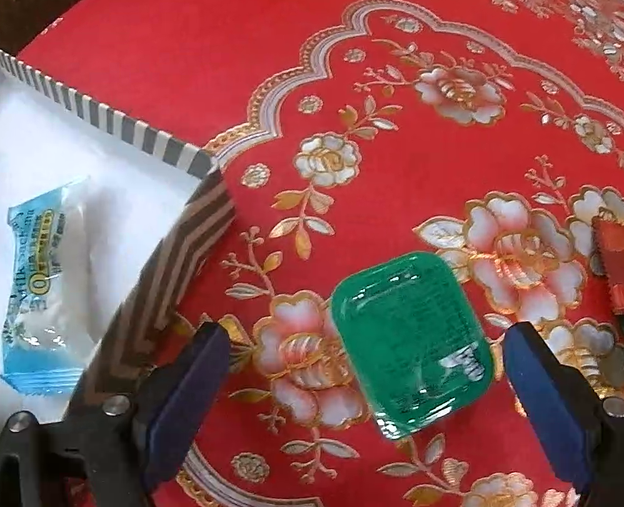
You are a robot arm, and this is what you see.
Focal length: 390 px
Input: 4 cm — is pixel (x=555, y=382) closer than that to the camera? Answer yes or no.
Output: no
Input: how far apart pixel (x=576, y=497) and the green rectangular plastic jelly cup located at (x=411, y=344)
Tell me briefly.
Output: The distance is about 10.3 cm.
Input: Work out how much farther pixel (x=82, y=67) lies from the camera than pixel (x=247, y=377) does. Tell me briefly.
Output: Pixel (x=82, y=67) is 6.1 cm farther back.
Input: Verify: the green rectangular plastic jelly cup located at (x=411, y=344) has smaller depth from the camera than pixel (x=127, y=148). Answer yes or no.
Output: yes
